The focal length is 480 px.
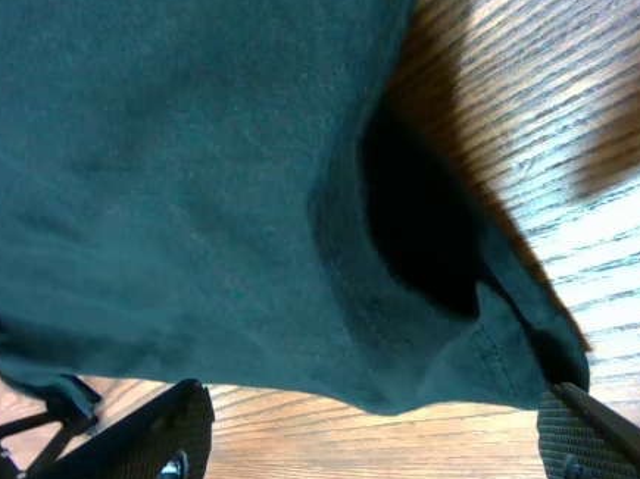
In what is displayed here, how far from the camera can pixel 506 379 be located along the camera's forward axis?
0.484 ft

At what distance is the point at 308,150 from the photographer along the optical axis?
0.12 meters

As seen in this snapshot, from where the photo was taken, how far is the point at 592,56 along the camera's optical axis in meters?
0.08

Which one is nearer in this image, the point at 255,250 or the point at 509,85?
the point at 509,85

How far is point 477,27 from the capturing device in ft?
0.30

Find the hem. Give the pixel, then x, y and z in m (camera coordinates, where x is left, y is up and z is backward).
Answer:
(209,366), at (0.055, -0.065, -0.252)

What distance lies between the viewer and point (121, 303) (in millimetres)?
239

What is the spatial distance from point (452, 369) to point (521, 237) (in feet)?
0.20

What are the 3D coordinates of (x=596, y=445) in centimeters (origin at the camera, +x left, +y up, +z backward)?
(-4.2, -3.1, -6.8)

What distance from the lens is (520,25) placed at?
86mm

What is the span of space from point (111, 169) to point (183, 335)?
10.3 centimetres

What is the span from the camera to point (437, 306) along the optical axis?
142 mm

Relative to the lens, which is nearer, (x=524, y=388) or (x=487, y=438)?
(x=524, y=388)

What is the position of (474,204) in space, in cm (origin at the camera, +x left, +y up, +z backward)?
(-3.9, 0.9, -11.7)

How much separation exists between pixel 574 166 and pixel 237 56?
3.23 inches

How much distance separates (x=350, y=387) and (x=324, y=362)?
0.62 inches

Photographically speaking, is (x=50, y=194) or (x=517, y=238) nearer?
(x=517, y=238)

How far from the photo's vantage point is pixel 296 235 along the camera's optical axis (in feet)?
0.49
